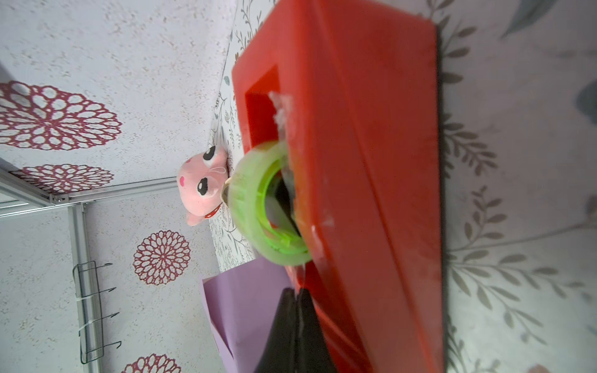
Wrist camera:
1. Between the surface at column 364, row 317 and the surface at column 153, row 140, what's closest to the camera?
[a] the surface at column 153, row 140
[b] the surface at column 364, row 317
[b]
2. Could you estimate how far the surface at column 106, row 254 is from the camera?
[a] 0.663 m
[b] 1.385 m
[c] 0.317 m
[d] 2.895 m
[a]
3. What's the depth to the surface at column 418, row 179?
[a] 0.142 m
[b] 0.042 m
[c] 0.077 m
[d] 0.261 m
[c]
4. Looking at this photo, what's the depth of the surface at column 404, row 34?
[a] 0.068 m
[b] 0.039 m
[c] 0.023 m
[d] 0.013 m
[a]
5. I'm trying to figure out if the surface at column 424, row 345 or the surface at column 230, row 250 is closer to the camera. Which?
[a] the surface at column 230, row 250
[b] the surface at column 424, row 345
[b]
